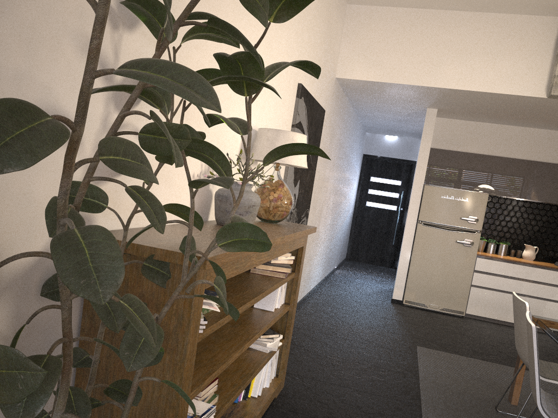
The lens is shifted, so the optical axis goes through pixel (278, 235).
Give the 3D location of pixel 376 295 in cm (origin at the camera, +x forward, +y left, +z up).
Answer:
(714, -144, -89)

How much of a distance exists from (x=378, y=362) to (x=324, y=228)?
2.81 meters

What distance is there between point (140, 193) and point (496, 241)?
6.75 meters

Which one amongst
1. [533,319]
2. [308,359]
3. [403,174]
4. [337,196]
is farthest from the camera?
[403,174]

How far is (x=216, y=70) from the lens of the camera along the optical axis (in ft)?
5.35

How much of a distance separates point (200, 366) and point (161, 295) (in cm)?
58

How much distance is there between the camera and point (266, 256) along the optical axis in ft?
7.75

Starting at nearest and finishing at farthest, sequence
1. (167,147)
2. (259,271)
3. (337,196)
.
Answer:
(167,147)
(259,271)
(337,196)

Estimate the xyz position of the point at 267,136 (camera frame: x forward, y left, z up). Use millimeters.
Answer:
(2945, 68, 606)

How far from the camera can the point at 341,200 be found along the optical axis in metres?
8.01

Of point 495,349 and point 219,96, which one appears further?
point 495,349

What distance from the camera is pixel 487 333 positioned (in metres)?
5.89

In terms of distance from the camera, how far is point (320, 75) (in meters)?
4.79

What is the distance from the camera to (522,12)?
16.4ft

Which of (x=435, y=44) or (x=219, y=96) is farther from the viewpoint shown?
(x=435, y=44)

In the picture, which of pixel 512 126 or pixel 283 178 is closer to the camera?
pixel 283 178

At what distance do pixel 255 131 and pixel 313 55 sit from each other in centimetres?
159

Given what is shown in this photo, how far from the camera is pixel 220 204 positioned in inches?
96.7

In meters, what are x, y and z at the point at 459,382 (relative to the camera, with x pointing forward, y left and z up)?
(4.06, -1.52, -1.24)

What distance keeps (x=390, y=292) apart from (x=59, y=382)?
6.89 m

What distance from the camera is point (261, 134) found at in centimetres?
299

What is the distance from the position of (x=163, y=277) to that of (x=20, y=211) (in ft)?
1.52

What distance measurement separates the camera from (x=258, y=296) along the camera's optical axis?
2.48 m
